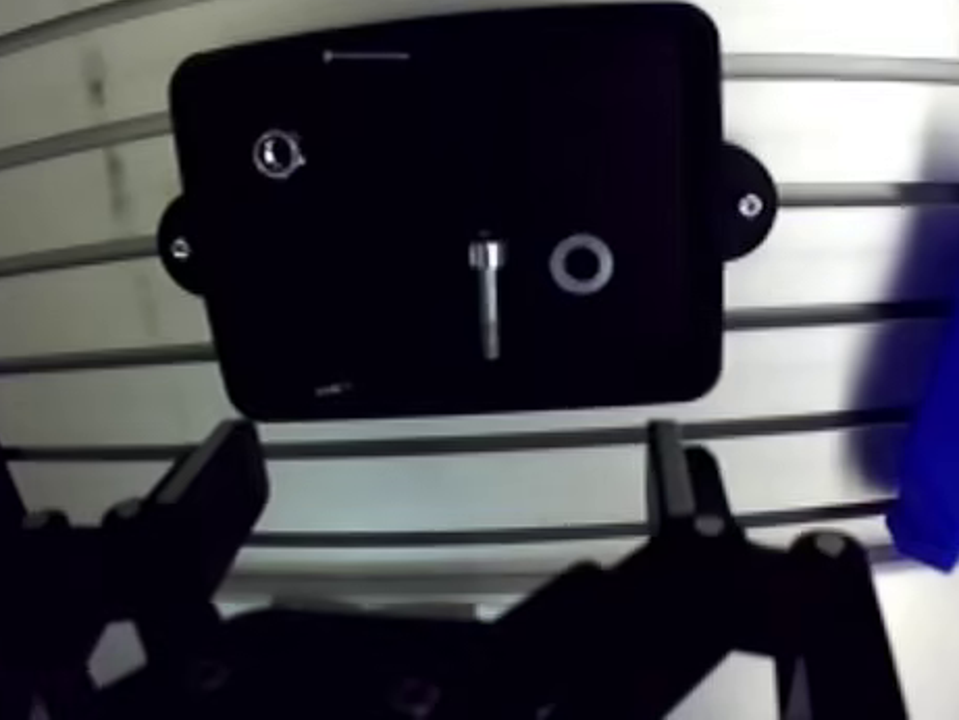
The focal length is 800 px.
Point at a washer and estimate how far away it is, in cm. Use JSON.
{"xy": [579, 286], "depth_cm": 30.1}
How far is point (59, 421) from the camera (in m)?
0.329
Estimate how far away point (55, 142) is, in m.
0.278
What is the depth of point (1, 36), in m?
0.253
